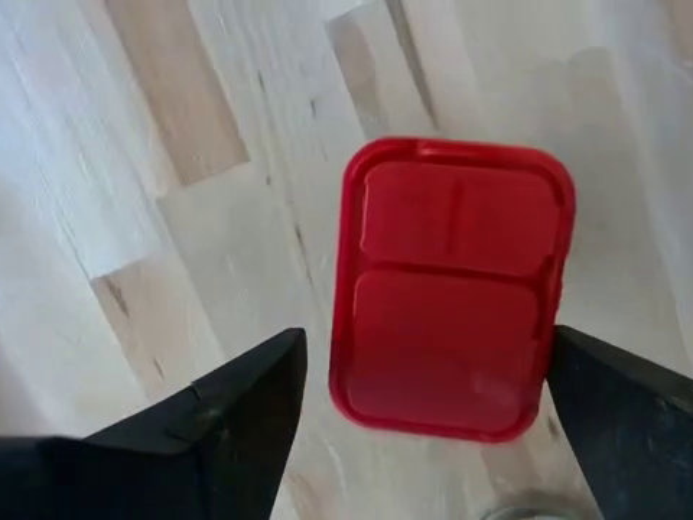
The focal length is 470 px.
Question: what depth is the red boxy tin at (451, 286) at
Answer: Estimated at 94 mm.

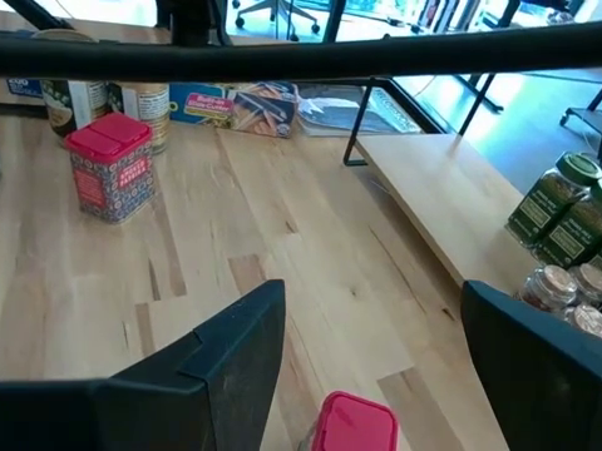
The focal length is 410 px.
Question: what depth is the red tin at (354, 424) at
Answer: Estimated at 233 mm.

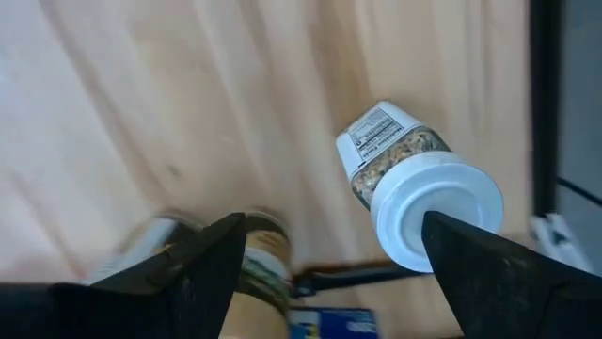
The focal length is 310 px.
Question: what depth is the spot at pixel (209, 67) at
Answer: Estimated at 186 mm.

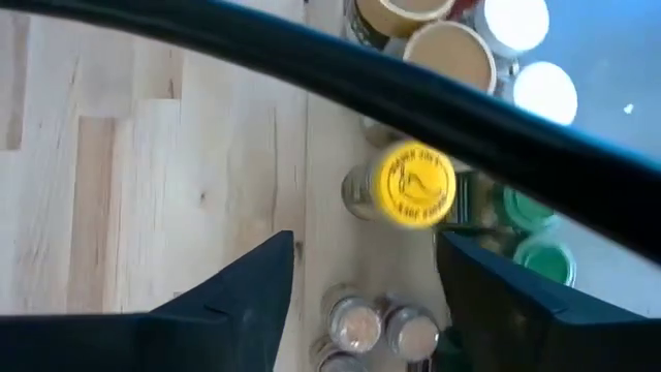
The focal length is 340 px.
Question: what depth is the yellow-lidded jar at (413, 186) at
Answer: Estimated at 187 mm.

